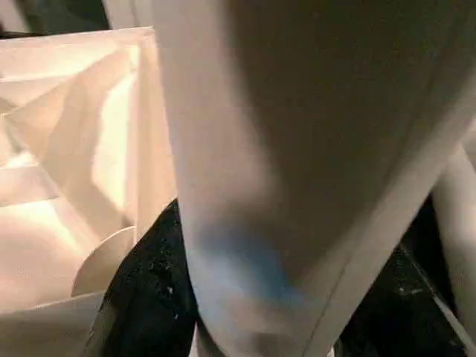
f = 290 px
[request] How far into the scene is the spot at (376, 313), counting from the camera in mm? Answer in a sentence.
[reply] The spot at (376, 313) sits about 66mm away.
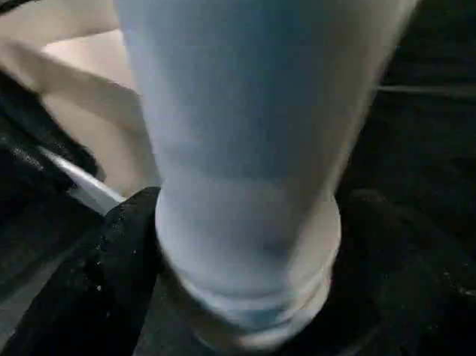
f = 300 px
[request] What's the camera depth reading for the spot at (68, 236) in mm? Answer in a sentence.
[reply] It's about 165mm away.
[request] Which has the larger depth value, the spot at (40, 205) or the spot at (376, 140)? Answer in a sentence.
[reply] The spot at (376, 140) is the more distant one.
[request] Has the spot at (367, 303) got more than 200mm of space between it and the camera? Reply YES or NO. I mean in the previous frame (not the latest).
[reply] NO
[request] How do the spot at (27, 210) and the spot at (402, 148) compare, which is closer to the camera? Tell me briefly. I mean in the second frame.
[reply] The spot at (27, 210), it seems.
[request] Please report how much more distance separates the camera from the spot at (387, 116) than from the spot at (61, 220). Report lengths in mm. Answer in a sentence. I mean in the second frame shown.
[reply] It's 94mm deeper.
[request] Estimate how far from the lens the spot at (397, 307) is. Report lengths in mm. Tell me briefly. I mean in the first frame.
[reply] Depth: 63mm.
